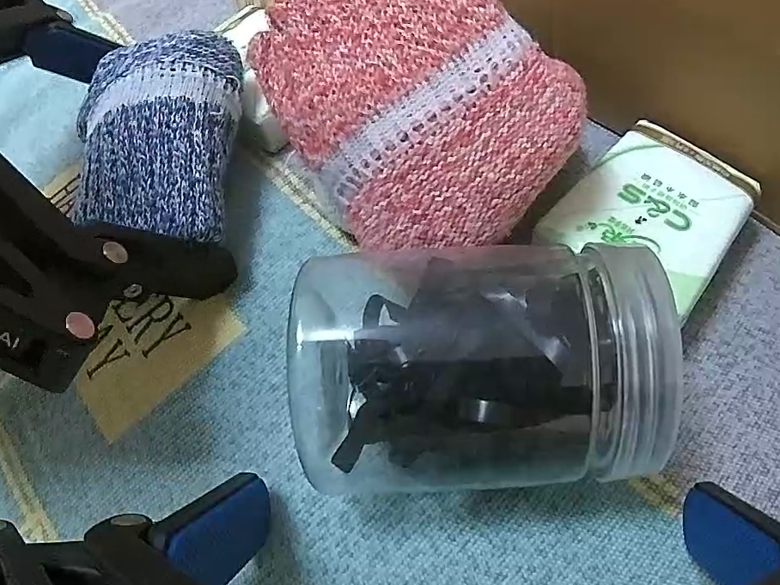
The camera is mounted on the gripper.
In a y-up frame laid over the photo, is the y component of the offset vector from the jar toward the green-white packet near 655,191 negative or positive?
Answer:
positive
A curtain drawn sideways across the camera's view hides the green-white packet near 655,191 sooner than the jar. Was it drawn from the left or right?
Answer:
right
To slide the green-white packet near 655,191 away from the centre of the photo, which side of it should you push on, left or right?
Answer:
left
